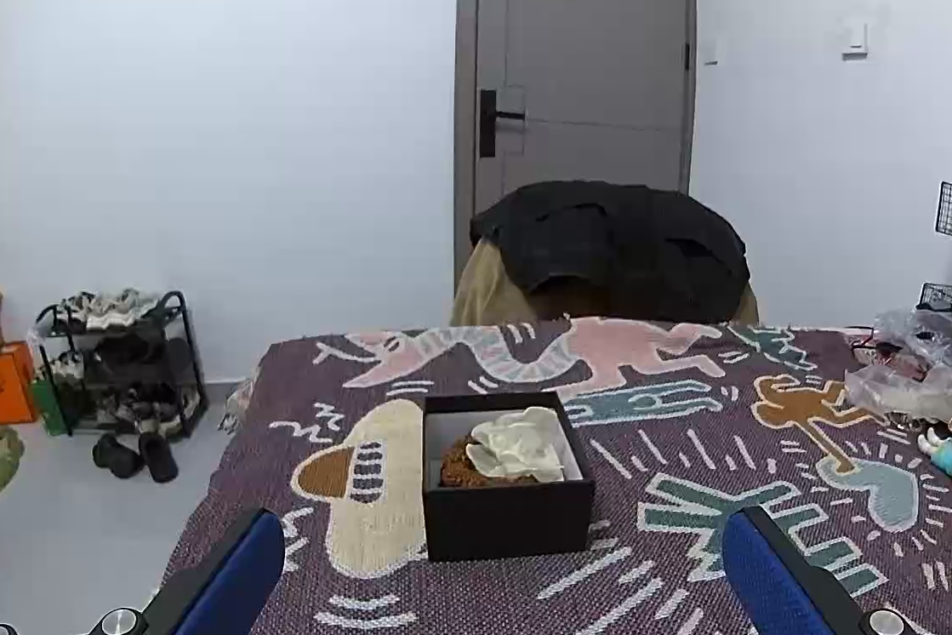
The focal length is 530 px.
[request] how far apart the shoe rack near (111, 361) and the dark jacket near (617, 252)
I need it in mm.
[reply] 1742 mm
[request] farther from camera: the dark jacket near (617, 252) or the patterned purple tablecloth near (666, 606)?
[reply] the dark jacket
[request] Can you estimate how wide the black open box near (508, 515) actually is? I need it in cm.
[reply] 10.9 cm
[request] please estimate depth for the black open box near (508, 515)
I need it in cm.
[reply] 30.5 cm
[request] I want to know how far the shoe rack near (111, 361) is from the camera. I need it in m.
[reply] 1.514 m
